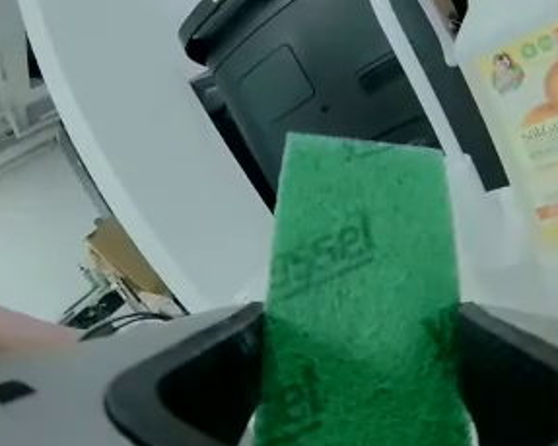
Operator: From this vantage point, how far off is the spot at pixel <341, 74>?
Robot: 0.491 m
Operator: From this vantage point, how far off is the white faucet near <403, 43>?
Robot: 0.203 m
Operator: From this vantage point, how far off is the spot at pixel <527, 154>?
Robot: 0.168 m
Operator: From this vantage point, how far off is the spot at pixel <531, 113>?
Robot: 0.149 m
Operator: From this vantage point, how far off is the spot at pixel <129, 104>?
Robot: 0.556 m
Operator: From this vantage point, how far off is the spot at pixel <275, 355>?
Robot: 0.107 m
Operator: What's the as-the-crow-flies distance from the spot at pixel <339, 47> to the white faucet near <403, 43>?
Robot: 0.313 m
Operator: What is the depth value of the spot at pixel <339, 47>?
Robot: 0.467 m
